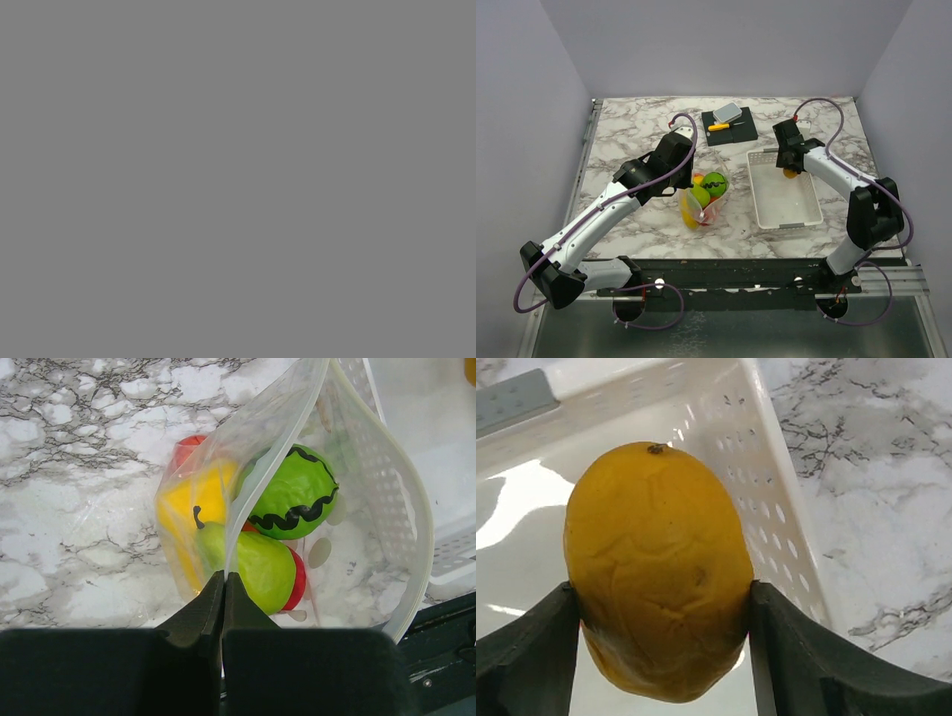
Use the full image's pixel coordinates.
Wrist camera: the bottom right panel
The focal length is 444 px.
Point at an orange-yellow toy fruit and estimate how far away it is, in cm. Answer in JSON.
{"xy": [660, 567], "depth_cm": 12.0}
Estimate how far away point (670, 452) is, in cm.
13.5
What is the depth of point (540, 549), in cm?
22.4
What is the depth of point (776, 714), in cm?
10.2
